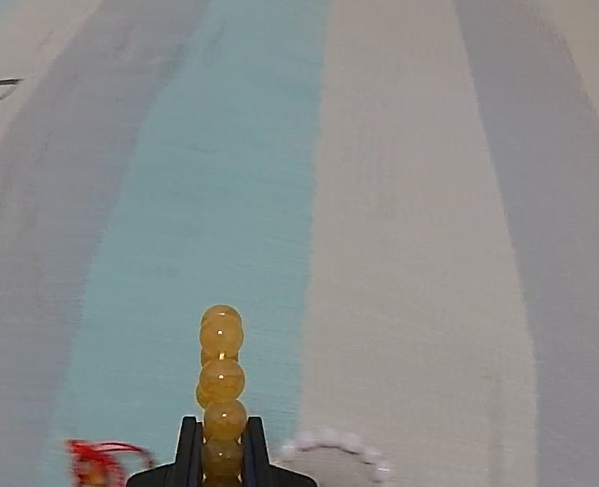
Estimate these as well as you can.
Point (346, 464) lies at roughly 0.247 metres from the camera.
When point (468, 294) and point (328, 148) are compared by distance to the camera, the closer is point (468, 294).
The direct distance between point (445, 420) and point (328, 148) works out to 0.223 metres.
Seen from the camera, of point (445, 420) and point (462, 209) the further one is point (462, 209).
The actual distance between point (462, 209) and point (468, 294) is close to 0.074 metres.
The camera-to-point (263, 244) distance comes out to 0.330 metres.
